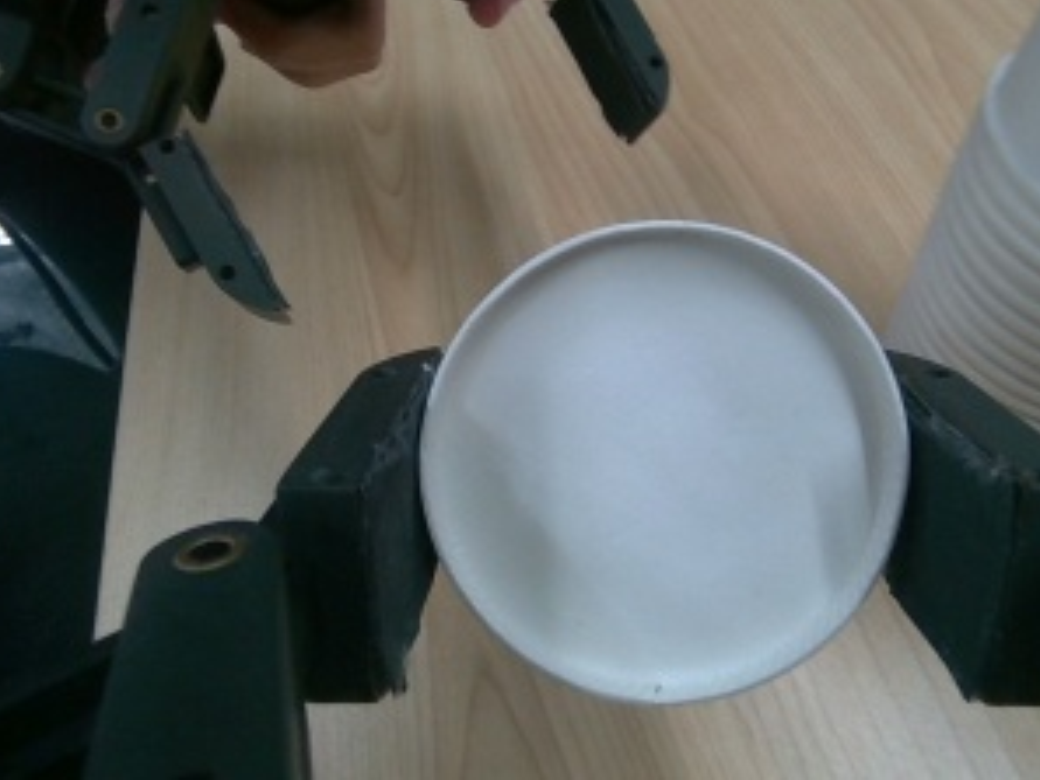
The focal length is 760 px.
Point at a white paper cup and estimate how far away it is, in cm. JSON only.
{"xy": [663, 445], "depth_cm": 8.6}
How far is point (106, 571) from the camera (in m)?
0.213
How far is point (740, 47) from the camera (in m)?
0.330
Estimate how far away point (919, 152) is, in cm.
28.3
